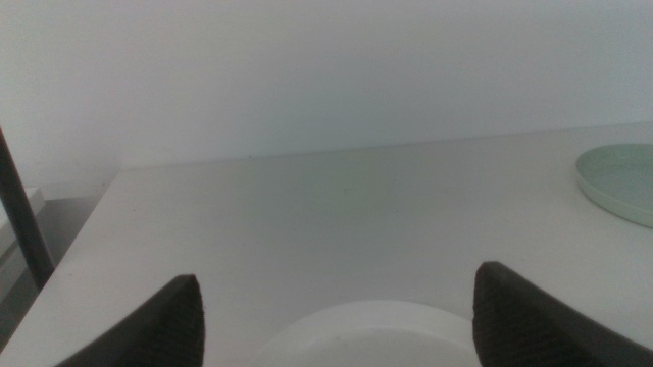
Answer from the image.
The lateral offset of the dark thin pole at (33,258) from the gripper fingertips is 271 millimeters to the left.
Ignoring sideways offset, the dark thin pole at (33,258) is ahead of the fingertips along the gripper's pointing direction by 272 millimeters.
